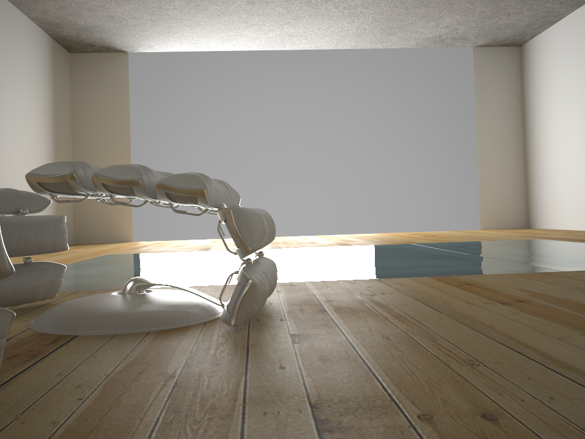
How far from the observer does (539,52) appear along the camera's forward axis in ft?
23.1

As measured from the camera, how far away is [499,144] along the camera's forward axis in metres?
7.51

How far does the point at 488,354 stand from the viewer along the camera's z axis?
3.52 feet

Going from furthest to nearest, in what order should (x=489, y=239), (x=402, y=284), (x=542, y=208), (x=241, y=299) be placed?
(x=542, y=208)
(x=489, y=239)
(x=402, y=284)
(x=241, y=299)

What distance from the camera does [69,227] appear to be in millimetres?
7057

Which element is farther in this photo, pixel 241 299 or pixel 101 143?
pixel 101 143

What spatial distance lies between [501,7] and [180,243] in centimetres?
440

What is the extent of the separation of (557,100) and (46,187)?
6.60 metres

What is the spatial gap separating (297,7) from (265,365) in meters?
5.40

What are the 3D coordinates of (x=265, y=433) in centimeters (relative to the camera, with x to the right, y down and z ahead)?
(-3, 27, 72)

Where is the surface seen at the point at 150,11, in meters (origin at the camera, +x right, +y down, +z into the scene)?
(-1.48, -2.17, 5.84)

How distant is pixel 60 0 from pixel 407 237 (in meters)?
4.20

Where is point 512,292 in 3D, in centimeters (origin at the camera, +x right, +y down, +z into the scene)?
(72, 24, 185)

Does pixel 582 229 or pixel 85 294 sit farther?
pixel 582 229

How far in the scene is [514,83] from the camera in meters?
7.52

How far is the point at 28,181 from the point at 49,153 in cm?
551

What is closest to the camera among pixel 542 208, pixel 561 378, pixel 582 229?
pixel 561 378

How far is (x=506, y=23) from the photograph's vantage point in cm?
658

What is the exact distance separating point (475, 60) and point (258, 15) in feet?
10.4

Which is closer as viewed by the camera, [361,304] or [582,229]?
[361,304]

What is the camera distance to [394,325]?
1.38m

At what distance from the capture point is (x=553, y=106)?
676cm

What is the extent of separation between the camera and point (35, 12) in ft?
18.9
